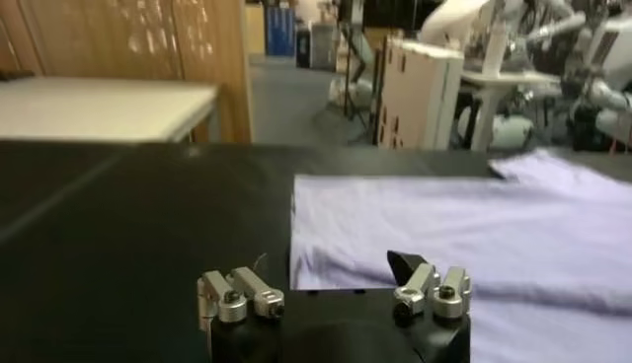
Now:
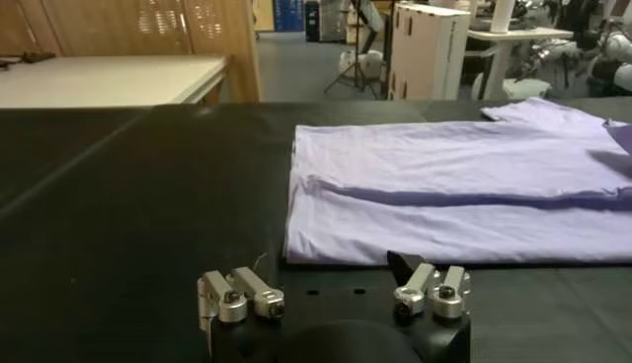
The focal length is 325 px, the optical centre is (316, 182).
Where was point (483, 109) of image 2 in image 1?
[491, 164]
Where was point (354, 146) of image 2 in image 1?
[358, 204]
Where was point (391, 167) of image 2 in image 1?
[402, 234]
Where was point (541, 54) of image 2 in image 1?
[526, 96]
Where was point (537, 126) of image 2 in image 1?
[549, 188]
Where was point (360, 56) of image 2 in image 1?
[350, 86]
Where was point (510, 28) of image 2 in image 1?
[500, 72]
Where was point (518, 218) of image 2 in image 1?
[553, 312]
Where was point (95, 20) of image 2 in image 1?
[82, 39]
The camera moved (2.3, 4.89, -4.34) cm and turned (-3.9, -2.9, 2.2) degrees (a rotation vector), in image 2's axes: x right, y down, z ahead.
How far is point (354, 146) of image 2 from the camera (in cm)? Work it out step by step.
In image 1: (358, 204)
Lens distortion: small
With the camera's turn undone = (358, 204) rotated by (3.9, 2.9, -2.2) degrees = (375, 180)
Parallax in y = 180 − 146 = 34 px
Pixels from centre = 180 − 182 = -2 px
Depth = (focal length × move down − pixels from centre × move ahead) / parallax = (325 × 4.89 − (-2) × (-4.34)) / 34 = (1589.25 − 8.68) / 34 = 1580.57 / 34 = 46.5 cm
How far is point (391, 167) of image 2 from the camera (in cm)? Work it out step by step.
In image 1: (402, 234)
Lens distortion: small
With the camera's turn undone = (402, 234) rotated by (3.9, 2.9, -2.2) degrees = (421, 208)
Parallax in y = 208 − 167 = 41 px
Pixels from centre = 208 − 182 = 26 px
Depth = (focal length × move down − pixels from centre × move ahead) / parallax = (325 × 4.89 − 26 × (-4.34)) / 41 = (1589.25 − (-112.84)) / 41 = 1702.09 / 41 = 41.5 cm
